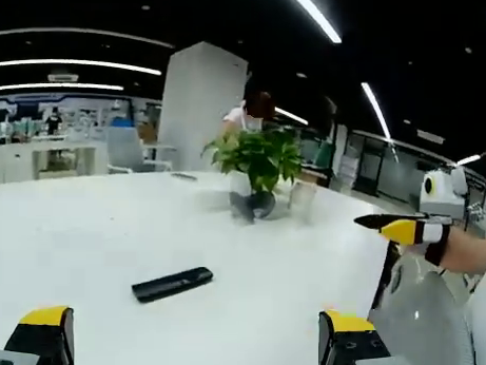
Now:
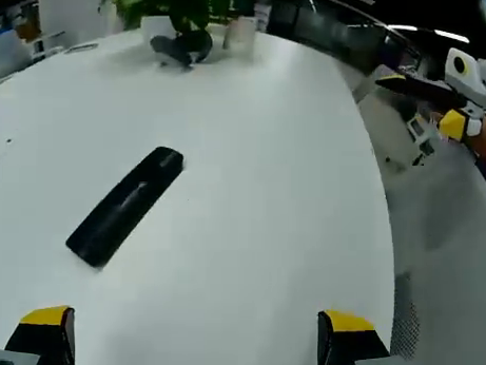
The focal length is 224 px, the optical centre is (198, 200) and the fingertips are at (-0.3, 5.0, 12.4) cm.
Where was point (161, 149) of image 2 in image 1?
[203, 268]
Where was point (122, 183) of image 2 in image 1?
[174, 275]
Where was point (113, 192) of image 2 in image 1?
[168, 277]
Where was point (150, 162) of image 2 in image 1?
[193, 272]
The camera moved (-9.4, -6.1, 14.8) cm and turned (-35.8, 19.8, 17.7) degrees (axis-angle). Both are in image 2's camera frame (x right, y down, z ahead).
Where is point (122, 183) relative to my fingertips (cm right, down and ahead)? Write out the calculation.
In image 1: (174, 275)
Lens distortion: too large to triangulate
Depth by eye ≈ 22.4 cm
Right of the camera ≈ -7.9 cm
Down from the camera ≈ -1.7 cm
From the fingertips = (right, down, depth) − fingertips = (-7.9, -1.7, 22.4) − (-0.3, 5.0, 12.4) = (-7.6, -6.7, 10.0) cm
Would closing now pinch that exact spot? no
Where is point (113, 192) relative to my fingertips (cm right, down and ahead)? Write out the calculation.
In image 1: (168, 277)
Lens distortion: too large to triangulate
Depth by eye ≈ 21.7 cm
Right of the camera ≈ -8.7 cm
Down from the camera ≈ -0.8 cm
From the fingertips = (right, down, depth) − fingertips = (-8.7, -0.8, 21.7) − (-0.3, 5.0, 12.4) = (-8.4, -5.8, 9.3) cm
Would closing now pinch that exact spot? no
